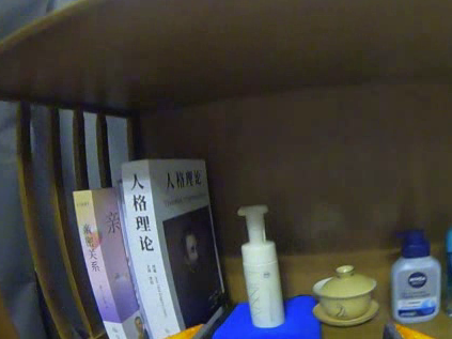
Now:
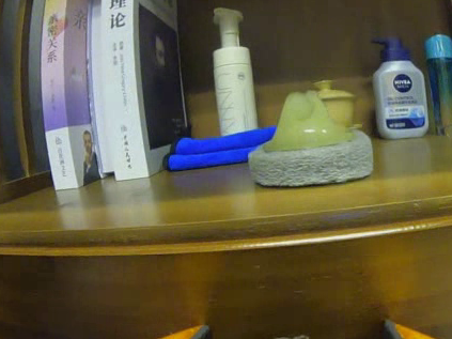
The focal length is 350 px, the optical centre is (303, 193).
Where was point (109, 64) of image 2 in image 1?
[146, 282]
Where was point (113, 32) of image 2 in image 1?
[144, 254]
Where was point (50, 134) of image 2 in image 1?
[107, 323]
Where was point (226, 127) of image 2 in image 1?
[255, 314]
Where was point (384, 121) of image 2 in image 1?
[396, 310]
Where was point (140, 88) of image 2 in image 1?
[176, 299]
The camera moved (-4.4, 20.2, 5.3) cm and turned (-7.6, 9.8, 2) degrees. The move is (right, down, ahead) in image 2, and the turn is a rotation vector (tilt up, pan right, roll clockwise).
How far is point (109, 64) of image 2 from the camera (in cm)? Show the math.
Same point in image 1: (146, 282)
Lens distortion: too large to triangulate
Depth by eye ~ 26.0 cm
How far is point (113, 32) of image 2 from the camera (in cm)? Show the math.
Same point in image 1: (144, 254)
Lens distortion: too large to triangulate
Depth by eye ~ 25.3 cm
